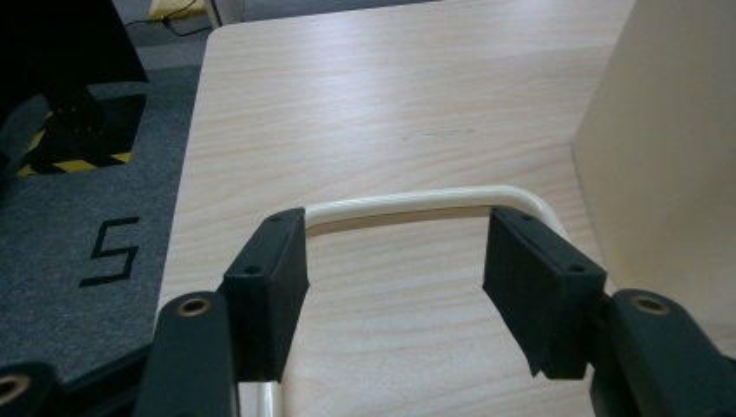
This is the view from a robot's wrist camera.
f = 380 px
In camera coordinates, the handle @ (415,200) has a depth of 23 cm.
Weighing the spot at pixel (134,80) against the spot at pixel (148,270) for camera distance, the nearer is the spot at pixel (148,270).
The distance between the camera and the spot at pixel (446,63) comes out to 32 cm.
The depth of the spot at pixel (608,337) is 7 cm.
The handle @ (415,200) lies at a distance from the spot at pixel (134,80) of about 134 cm.
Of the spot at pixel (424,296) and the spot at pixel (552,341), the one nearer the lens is the spot at pixel (552,341).
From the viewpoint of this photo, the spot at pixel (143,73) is 121 cm away.
